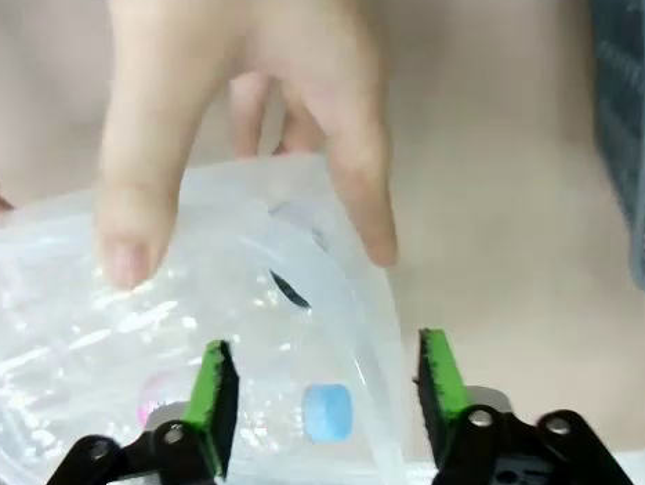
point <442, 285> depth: 0.357 m
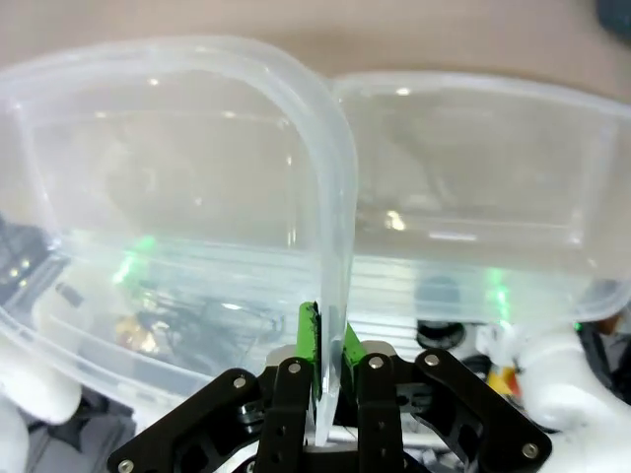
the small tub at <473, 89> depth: 0.279 m
